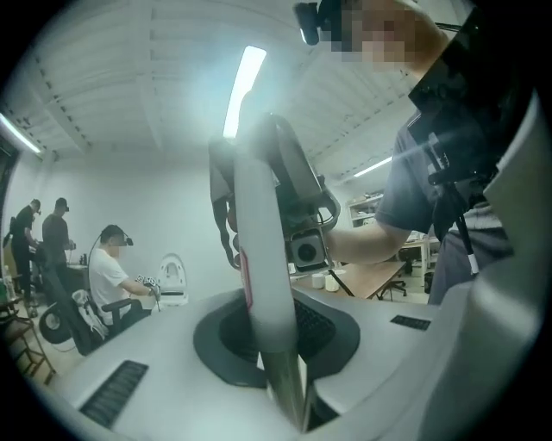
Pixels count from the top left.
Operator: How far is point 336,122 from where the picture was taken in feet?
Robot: 6.3 feet.
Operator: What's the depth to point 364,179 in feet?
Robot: 12.3 feet.
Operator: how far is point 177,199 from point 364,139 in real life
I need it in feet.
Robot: 12.5 feet.
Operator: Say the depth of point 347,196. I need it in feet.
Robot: 12.8 feet.
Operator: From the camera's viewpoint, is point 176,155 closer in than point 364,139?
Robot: Yes.
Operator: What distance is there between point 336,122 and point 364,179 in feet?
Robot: 8.8 feet.
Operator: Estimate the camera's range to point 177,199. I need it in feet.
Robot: 5.9 feet.
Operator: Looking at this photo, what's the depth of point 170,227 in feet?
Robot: 5.5 feet.
